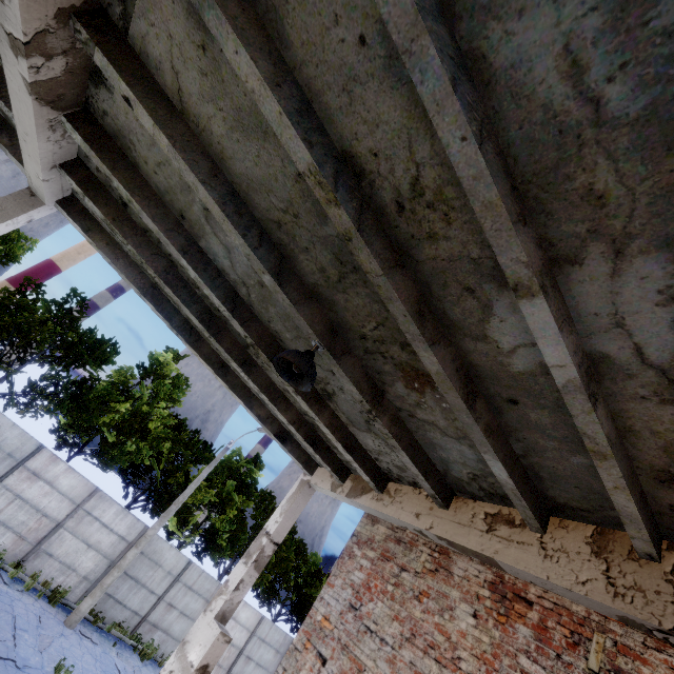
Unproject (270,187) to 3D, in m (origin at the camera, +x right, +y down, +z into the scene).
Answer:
(-0.62, -1.39, 3.14)

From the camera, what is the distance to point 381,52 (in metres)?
2.02

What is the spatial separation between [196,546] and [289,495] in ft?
58.6

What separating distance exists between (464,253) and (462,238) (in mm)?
120

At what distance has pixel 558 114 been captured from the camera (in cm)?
179

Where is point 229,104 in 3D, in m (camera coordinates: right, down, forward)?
(-0.90, -1.93, 2.80)

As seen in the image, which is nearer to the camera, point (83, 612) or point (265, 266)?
point (265, 266)

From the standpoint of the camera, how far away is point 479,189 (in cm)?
196

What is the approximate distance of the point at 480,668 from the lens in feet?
13.0

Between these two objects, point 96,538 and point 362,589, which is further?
point 96,538

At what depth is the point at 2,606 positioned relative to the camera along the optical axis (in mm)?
11422

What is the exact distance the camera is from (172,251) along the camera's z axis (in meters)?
4.24

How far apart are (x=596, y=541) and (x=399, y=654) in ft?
9.76

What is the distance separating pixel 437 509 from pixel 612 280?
13.5 ft

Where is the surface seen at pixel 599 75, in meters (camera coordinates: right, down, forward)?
(1.27, -1.27, 1.63)

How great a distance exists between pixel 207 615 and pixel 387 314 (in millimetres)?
6384

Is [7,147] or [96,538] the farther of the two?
[96,538]

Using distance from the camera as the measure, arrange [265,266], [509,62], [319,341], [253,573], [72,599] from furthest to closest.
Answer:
1. [72,599]
2. [253,573]
3. [319,341]
4. [265,266]
5. [509,62]

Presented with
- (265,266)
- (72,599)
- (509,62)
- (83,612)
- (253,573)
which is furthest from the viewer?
(72,599)

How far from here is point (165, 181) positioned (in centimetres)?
388

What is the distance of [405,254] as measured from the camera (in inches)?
112

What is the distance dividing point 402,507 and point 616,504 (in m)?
3.03

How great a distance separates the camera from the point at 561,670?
11.8 feet
